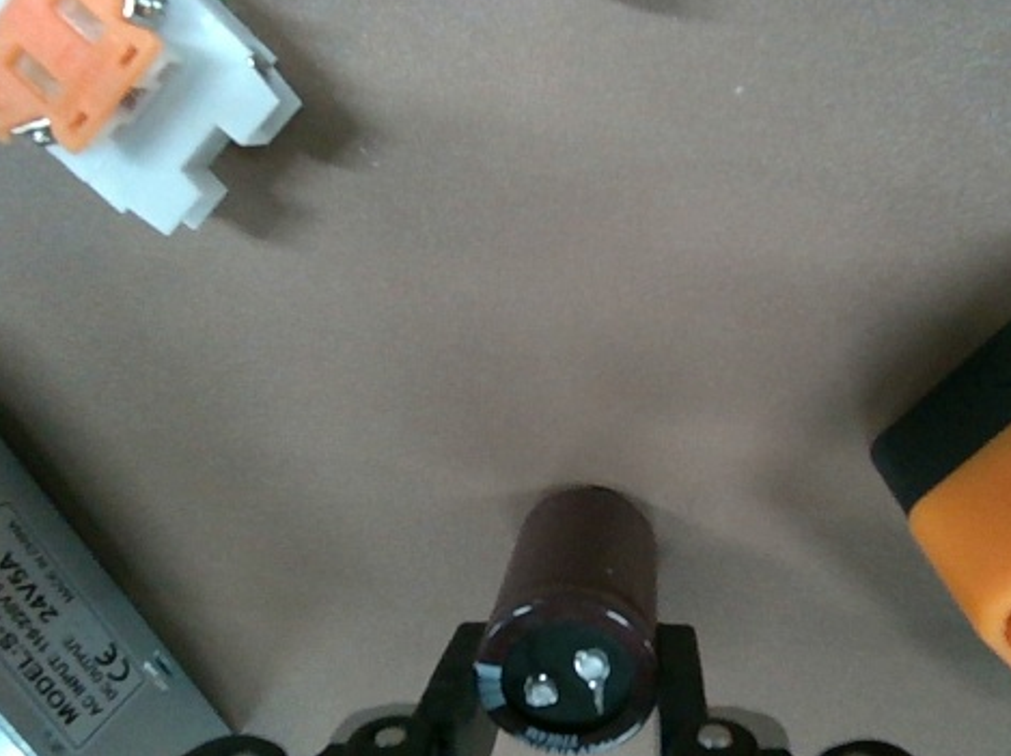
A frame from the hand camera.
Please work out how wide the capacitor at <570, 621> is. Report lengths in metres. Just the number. 0.027
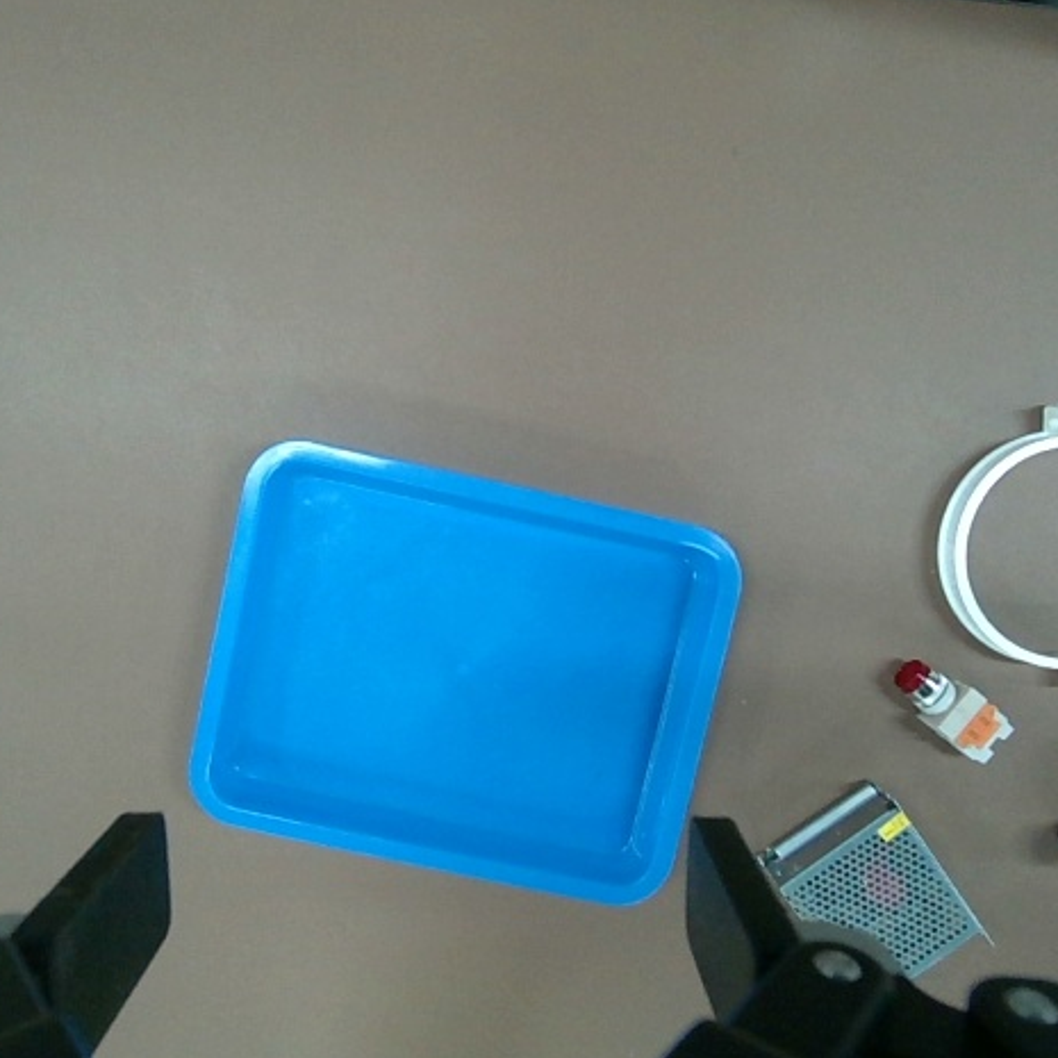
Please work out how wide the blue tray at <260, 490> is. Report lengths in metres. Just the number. 0.337
